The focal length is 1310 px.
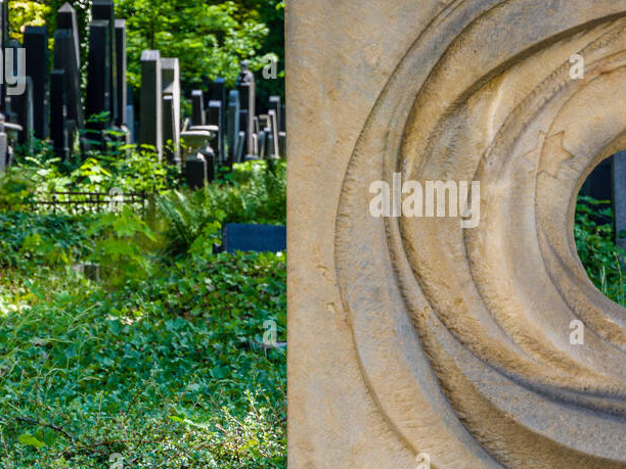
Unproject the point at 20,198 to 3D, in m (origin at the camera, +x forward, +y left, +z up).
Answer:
(12.64, 2.74, 0.34)

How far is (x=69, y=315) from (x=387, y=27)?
515cm

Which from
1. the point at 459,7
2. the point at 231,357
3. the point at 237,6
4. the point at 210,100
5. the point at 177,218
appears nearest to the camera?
the point at 459,7

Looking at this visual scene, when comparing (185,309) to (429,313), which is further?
(185,309)

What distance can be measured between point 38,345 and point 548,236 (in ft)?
15.1

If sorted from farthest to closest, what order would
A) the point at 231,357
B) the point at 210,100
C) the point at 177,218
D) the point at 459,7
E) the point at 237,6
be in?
1. the point at 237,6
2. the point at 210,100
3. the point at 177,218
4. the point at 231,357
5. the point at 459,7

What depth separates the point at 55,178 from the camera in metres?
13.4

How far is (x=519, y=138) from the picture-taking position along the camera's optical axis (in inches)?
140

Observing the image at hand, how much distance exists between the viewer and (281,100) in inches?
1335

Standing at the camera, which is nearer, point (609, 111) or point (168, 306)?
point (609, 111)

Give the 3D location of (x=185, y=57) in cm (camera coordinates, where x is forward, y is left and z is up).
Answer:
(2910, 278, 388)

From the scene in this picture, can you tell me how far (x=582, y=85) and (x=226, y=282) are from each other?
18.4 feet

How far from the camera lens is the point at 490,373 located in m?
3.57

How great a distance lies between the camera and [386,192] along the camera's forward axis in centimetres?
352

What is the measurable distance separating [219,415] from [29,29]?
41.9 feet

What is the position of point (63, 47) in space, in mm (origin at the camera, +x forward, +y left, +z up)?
(16854, 3123, 2357)

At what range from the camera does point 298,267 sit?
3.54 m

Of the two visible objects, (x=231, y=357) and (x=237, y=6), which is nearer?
(x=231, y=357)

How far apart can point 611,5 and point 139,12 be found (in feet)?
83.8

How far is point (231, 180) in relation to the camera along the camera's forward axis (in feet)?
48.7

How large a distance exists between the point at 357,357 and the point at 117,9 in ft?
83.0

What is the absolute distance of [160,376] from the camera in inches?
276

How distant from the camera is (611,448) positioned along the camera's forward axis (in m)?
3.49
